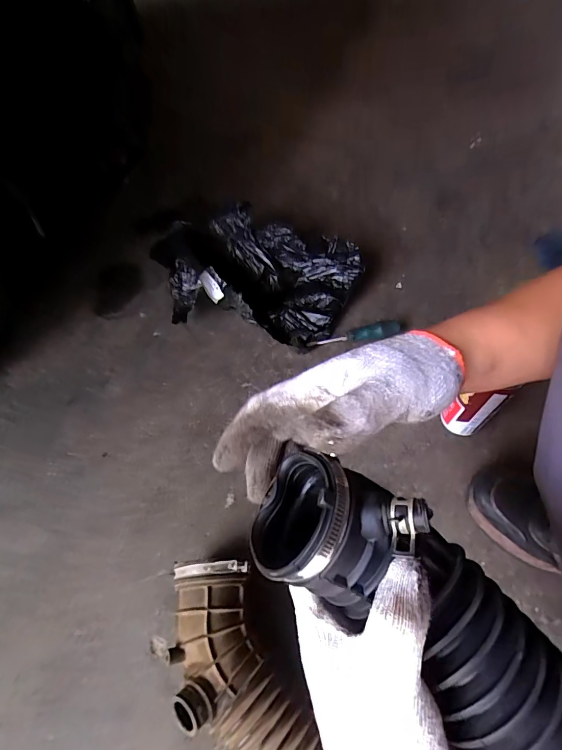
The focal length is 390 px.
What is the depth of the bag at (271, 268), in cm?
72.2
